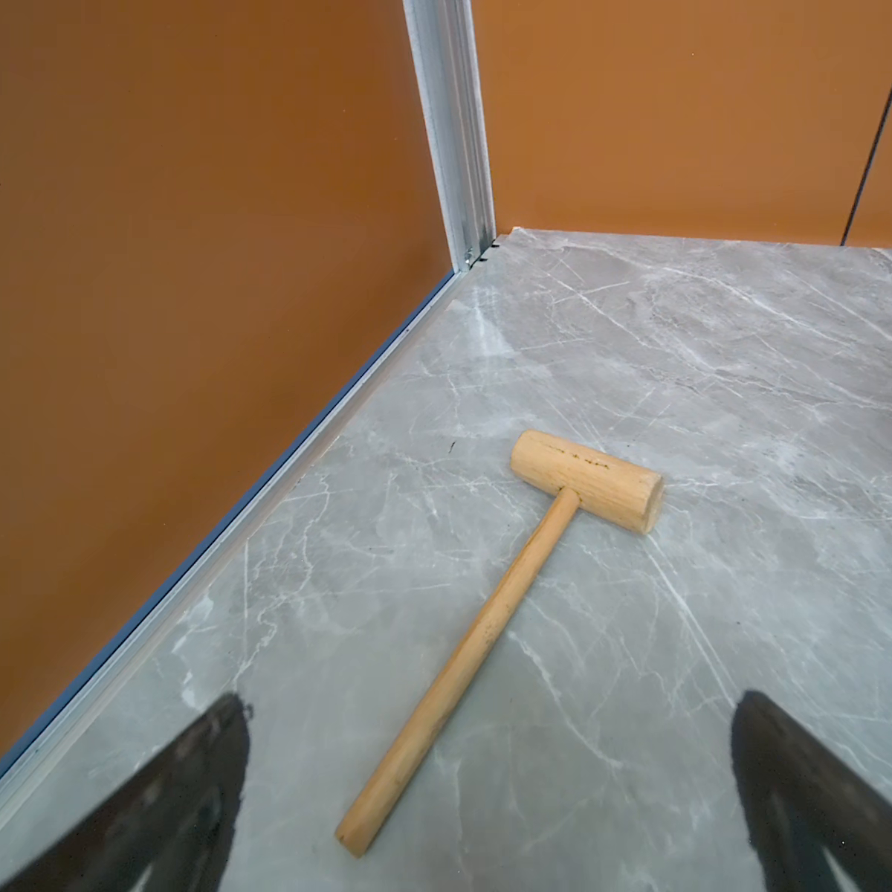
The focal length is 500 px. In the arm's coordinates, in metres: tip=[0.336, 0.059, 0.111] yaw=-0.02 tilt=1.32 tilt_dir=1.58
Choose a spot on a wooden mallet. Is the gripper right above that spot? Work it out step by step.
Wooden mallet: at (586, 478)
Spot straight below the gripper: (526, 852)
Gap right in the image: about 0.036 m
Gap up in the image: about 0.126 m
Image right, in the arm's axes = (cos(yaw), sin(yaw)) = (cos(-0.02), sin(-0.02)) = (1.000, -0.020)
Image up, in the arm's axes = (-sin(yaw), cos(yaw)) = (0.020, 1.000)
Move = gap right * image right + gap up * image up = 0.036 * (1.000, -0.020) + 0.126 * (0.020, 1.000) = (0.039, 0.125) m
Goal = tip + move = (0.336, 0.059) + (0.039, 0.125) = (0.375, 0.184) m
Length of the move = sqrt(0.039^2 + 0.125^2) = 0.131 m
Lined up (within 0.02 m)? 0.131 >= 0.02, so no
